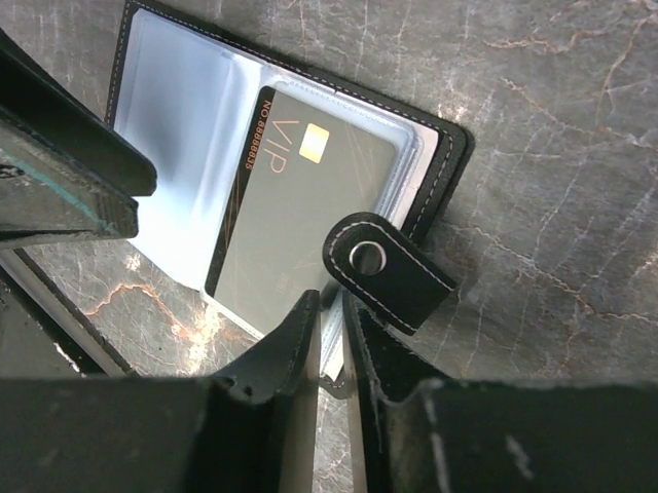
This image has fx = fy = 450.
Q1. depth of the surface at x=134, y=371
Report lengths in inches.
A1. 9.3 in

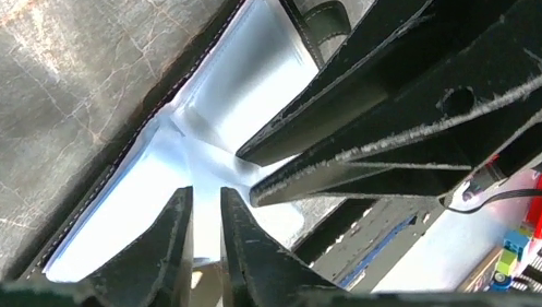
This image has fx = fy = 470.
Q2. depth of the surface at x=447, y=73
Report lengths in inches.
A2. 5.6 in

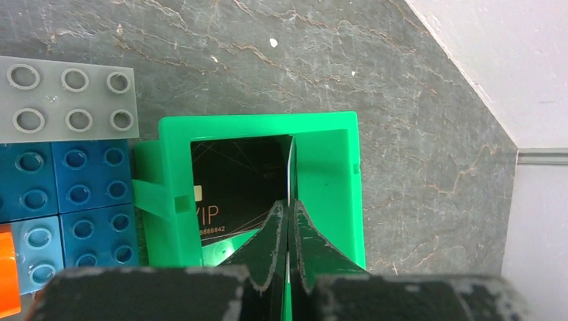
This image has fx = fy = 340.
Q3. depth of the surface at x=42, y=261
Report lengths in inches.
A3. 5.7 in

